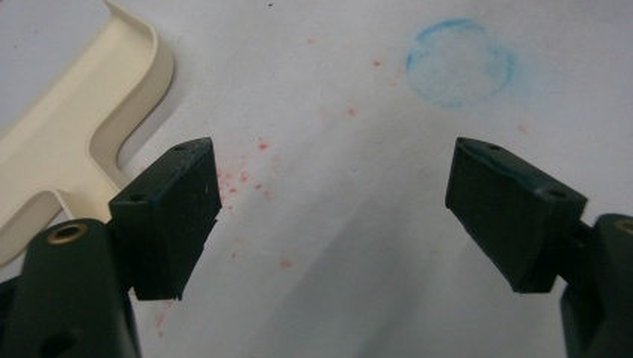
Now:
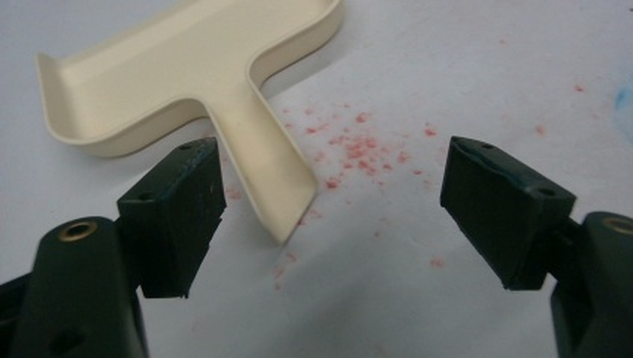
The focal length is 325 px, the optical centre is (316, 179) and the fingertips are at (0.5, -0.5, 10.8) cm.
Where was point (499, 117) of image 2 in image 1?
[317, 111]
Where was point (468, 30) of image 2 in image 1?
[280, 40]
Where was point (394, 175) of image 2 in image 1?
[240, 196]
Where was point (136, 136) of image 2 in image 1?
[10, 241]
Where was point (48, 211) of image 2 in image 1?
out of view
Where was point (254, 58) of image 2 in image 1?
[92, 136]
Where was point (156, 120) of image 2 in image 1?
[22, 220]
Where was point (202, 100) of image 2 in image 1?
[53, 191]
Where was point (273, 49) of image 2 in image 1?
[109, 120]
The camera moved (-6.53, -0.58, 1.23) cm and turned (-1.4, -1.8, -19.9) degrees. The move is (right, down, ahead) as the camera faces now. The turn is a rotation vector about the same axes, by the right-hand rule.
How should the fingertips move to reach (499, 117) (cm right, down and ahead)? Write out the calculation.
Same point in image 1: (317, 111)
Lens distortion: small
With the camera's turn undone = (317, 111) rotated by (1.4, 1.8, 19.9) degrees = (352, 109)
Shift in x = 352 - 499 = -147 px
Pixels from centre = 352 - 316 = 36 px
Depth = (focal length * move right - pixels from centre * move ahead) / shift = (325 * (-6.53) - 36 * 1.23) / (-147) = (-2122.25 - 44.28) / (-147) = -2166.53 / (-147) = 14.7 cm
Right of the camera = (x - centre x) * depth / focal length = (499 - 316) * 14.7 / 325 = 8.3 cm
Down from the camera = (y - centre y) * depth / focal length = (117 - 179) * 14.7 / 325 = -2.8 cm
Offset = (right, down, depth) - fingertips = (8.3, -2.8, 14.7) - (0.5, -0.5, 10.8) = (7.8, -2.3, 3.9) cm
Between the fingers? no
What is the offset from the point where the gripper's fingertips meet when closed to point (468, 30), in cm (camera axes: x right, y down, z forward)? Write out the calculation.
Same point in image 1: (280, 40)
Lens distortion: small
With the camera's turn undone = (280, 40) rotated by (1.4, 1.8, 19.9) degrees = (341, 28)
Shift in x = 341 - 468 = -127 px
Pixels from centre = 341 - 316 = 25 px
Depth = (focal length * move right - pixels from centre * move ahead) / shift = (325 * (-6.53) - 25 * 1.23) / (-127) = (-2122.25 - 30.75) / (-127) = -2153 / (-127) = 17.0 cm
Right of the camera = (x - centre x) * depth / focal length = (468 - 316) * 17.0 / 325 = 8.0 cm
Down from the camera = (y - centre y) * depth / focal length = (30 - 179) * 17.0 / 325 = -7.8 cm
Offset = (right, down, depth) - fingertips = (8.0, -7.8, 17.0) - (0.5, -0.5, 10.8) = (7.5, -7.3, 6.2) cm
Between the fingers? no
